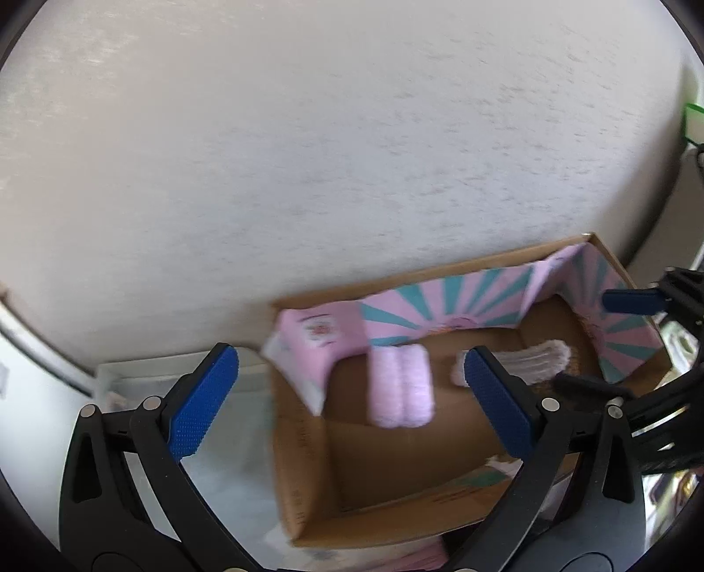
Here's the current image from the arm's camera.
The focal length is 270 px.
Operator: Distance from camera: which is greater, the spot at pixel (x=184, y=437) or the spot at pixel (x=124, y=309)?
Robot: the spot at pixel (x=124, y=309)
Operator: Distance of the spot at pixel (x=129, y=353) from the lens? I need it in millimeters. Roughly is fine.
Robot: 220 millimeters
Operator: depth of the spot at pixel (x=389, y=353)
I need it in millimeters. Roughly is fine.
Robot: 232 millimeters
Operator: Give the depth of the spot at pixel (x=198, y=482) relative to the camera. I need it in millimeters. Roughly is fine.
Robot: 204 millimeters
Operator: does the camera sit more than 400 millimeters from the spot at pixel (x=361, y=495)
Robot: no
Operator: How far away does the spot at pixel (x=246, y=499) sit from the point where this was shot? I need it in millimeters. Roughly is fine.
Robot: 195 millimeters
